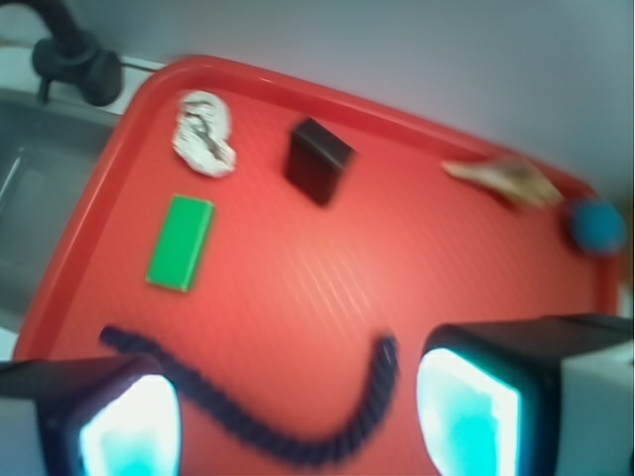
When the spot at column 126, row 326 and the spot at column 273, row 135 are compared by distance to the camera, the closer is the spot at column 126, row 326.
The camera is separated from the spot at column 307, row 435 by 205 millimeters.
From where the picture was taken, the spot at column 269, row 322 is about 221 millimeters away.
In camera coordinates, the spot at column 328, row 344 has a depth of 221 millimeters.
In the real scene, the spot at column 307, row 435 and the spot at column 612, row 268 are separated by 269 millimeters, point to point.
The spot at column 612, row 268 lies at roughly 239 millimeters from the camera.
